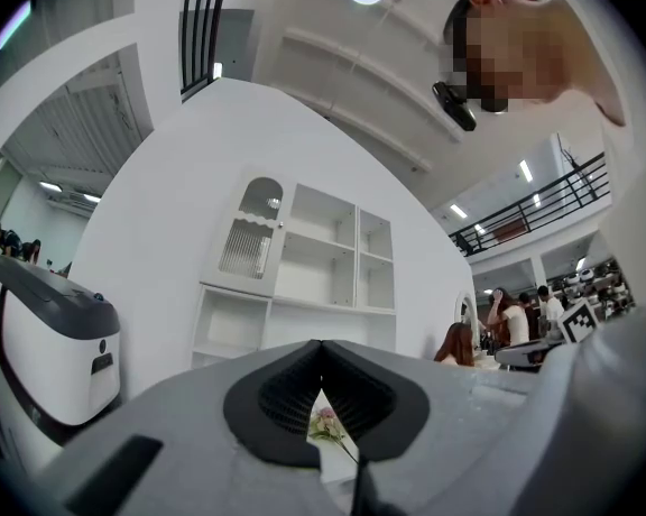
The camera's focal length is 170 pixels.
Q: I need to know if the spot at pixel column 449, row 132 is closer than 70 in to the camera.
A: no
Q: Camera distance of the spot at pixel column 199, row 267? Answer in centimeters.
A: 77.3 cm
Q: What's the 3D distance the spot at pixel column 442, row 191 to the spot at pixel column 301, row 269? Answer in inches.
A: 246.8 in
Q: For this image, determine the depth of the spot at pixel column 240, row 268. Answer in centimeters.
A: 65.6 cm
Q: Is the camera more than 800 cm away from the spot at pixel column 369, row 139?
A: no
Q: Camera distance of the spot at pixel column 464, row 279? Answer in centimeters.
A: 198.4 cm
